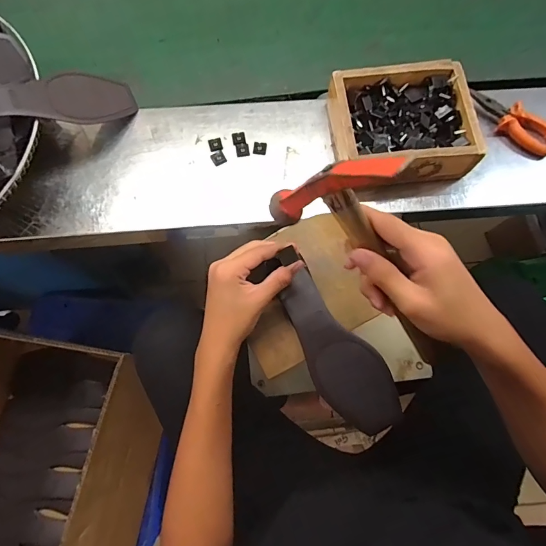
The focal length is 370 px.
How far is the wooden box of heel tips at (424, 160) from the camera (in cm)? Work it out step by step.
Edges: (327, 119), (478, 120)
Real size ≈ 20.8 cm
Size in pixels = √((478 - 327)² + (120 - 119)²) = 151 px
Distance from the camera = focal length · real size / size in pixels = 370 · 20.8 / 151 = 51.0 cm
